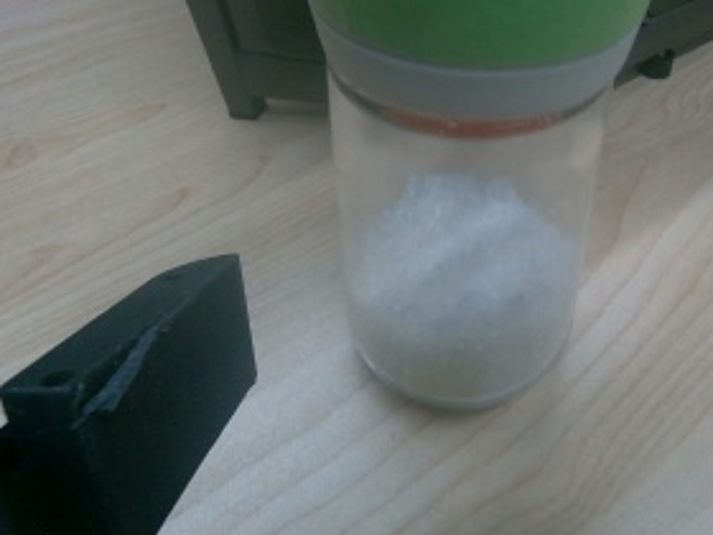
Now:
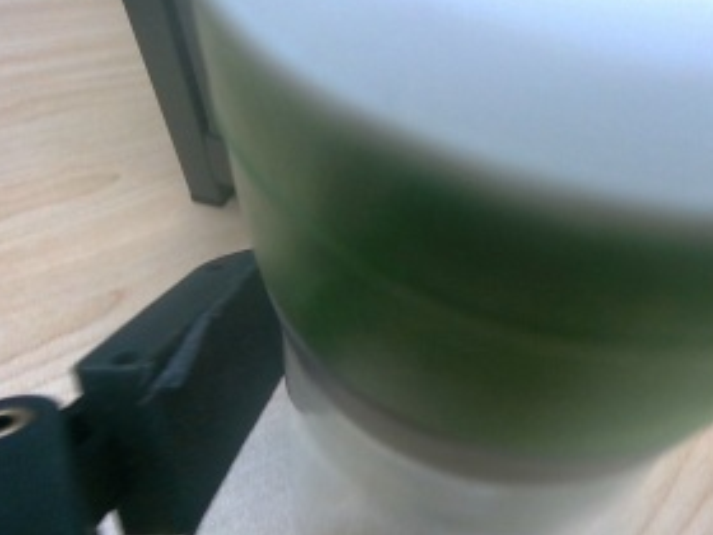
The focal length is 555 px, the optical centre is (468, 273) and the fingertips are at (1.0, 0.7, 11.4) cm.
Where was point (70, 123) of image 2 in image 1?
[117, 68]
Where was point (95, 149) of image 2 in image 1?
[142, 86]
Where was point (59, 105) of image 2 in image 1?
[106, 55]
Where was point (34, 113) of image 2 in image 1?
[87, 63]
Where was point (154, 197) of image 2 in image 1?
[198, 118]
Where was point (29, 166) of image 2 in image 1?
[92, 105]
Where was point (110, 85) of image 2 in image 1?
[145, 34]
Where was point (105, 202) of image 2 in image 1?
[159, 125]
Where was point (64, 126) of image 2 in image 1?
[113, 70]
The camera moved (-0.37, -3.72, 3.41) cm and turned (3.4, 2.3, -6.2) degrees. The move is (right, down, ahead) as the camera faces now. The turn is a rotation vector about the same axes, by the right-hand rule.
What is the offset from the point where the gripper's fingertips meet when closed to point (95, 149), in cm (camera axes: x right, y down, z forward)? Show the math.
Match in image 1: (142, 86)
Lens distortion: small
With the camera's turn undone = (142, 86) rotated by (-3.4, -2.3, 6.2) degrees = (139, 83)
Parallax in y = 83 − 149 = -66 px
Pixels from centre = 83 − 273 = -190 px
Depth = (focal length × move down − pixels from centre × move ahead) / parallax = (555 × (-3.72) − (-190) × 3.41) / (-66) = (-2064.6 − (-647.9)) / (-66) = -1416.7 / (-66) = 21.5 cm
Right of the camera ≈ -14.7 cm
Down from the camera ≈ -4.8 cm
From the fingertips = (right, down, depth) − fingertips = (-14.7, -4.8, 21.5) − (1.0, 0.7, 11.4) = (-15.7, -5.5, 10.1) cm
Between the fingers? no
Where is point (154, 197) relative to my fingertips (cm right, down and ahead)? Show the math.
Match in image 1: (198, 118)
Lens distortion: small
With the camera's turn undone = (198, 118) rotated by (-3.4, -2.3, 6.2) degrees = (191, 121)
Parallax in y = 121 − 197 = -76 px
Pixels from centre = 121 − 273 = -152 px
Depth = (focal length × move down − pixels from centre × move ahead) / parallax = (555 × (-3.72) − (-152) × 3.41) / (-76) = (-2064.6 − (-518.32)) / (-76) = -1546.28 / (-76) = 20.3 cm
Right of the camera = (x − centre x) × depth / focal length = (154 − 468) × 20.3 / 555 = -11.5 cm
Down from the camera = (y − centre y) × depth / focal length = (197 − 273) × 20.3 / 555 = -2.8 cm
From the fingertips = (right, down, depth) − fingertips = (-11.5, -2.8, 20.3) − (1.0, 0.7, 11.4) = (-12.5, -3.5, 8.9) cm
Between the fingers? no
